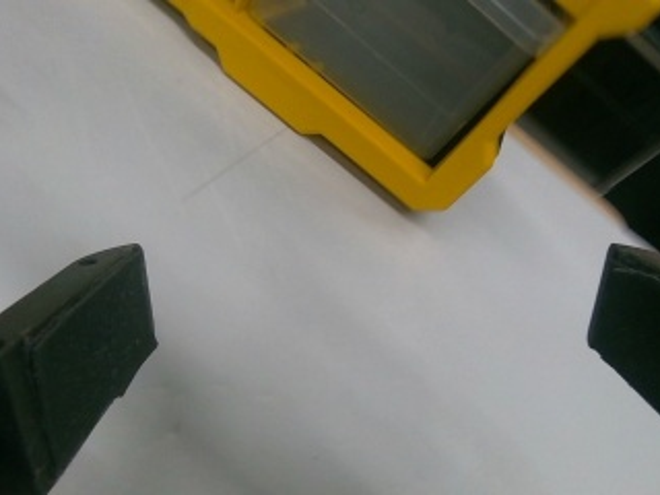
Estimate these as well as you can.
Point [566, 52] has a depth from the camera of 0.160 m.
In this image, the depth of point [190, 236] is roughly 0.156 m.
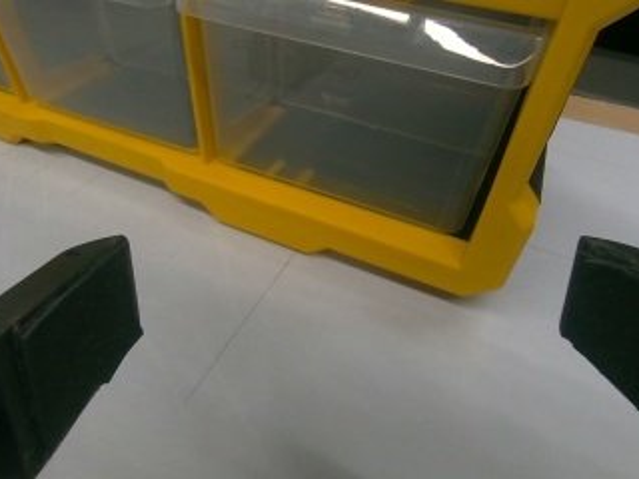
Point [288, 64] has a depth from the camera of 0.148 m.
In this image, the depth of point [204, 336] is roughly 0.162 m.
